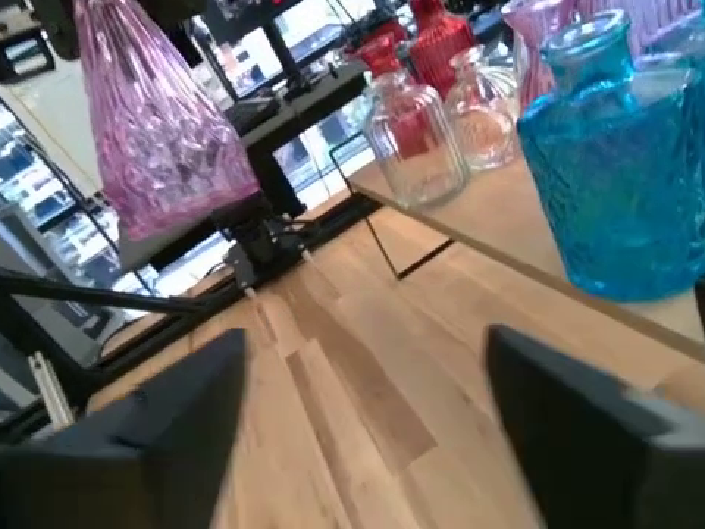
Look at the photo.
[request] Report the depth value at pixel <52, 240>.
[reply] 124.5 inches
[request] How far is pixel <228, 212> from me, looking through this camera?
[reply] 28.1 inches
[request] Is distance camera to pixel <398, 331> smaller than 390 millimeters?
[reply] No
